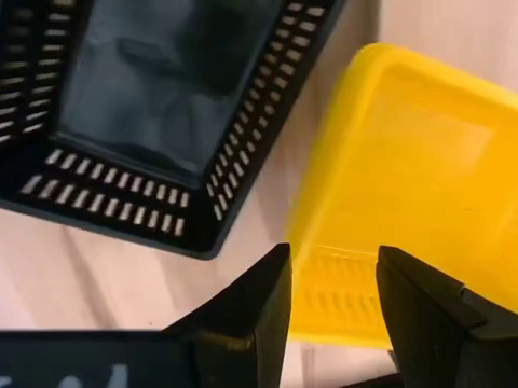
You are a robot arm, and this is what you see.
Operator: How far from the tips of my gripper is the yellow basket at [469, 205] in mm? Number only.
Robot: 198
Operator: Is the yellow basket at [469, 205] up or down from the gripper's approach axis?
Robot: down
